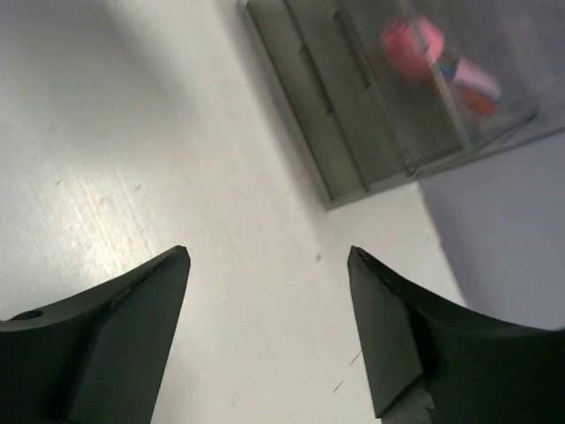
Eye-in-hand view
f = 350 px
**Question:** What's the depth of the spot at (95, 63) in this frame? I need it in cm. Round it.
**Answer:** Depth: 27 cm.

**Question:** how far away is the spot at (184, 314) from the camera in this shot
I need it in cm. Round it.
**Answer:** Estimated at 27 cm.

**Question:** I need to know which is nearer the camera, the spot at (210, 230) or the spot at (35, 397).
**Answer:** The spot at (35, 397) is closer.

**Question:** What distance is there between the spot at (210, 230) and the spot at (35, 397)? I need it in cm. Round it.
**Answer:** That's roughly 24 cm.

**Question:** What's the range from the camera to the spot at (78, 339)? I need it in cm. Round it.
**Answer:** Somewhere near 7 cm.

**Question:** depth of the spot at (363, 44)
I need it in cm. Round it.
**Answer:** That's 29 cm.

